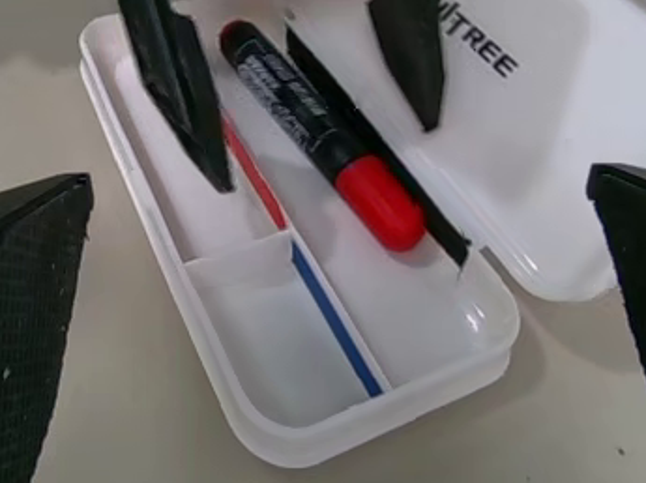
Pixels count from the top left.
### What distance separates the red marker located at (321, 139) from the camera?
Its depth is about 25.5 centimeters.

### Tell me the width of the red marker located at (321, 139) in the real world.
The red marker located at (321, 139): about 1.7 centimeters.

